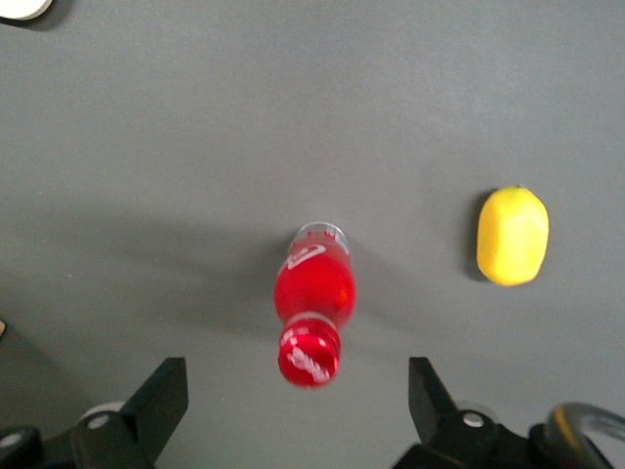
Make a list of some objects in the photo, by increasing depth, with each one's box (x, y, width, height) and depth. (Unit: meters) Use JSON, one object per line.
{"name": "red plastic bottle", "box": [274, 222, 82, 166], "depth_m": 0.208}
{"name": "yellow lemon", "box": [477, 186, 72, 100], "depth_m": 0.290}

